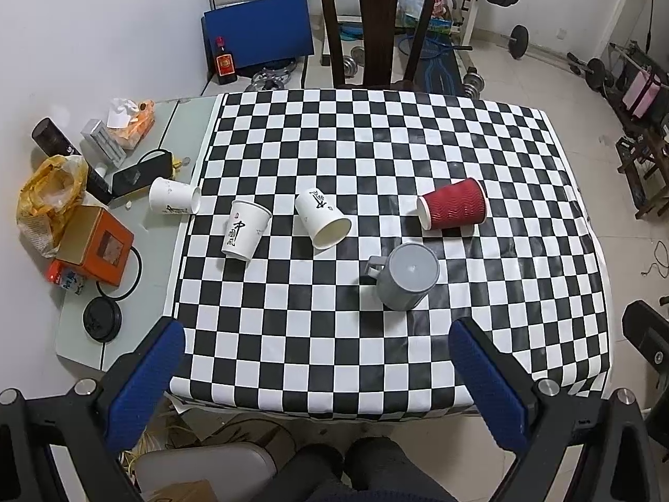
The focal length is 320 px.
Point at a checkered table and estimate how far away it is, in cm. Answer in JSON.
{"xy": [417, 142], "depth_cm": 65.4}
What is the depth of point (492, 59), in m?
1.96
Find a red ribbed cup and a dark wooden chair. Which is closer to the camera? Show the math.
Red ribbed cup: pixel (452, 203), depth ~ 50.5 cm
Dark wooden chair: pixel (378, 22), depth ~ 99.4 cm
Compare the depths: 50.5 < 99.4
Closer to the camera: red ribbed cup
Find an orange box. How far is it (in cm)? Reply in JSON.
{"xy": [95, 247], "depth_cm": 47.0}
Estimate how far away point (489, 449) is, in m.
0.87
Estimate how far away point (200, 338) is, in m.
0.49
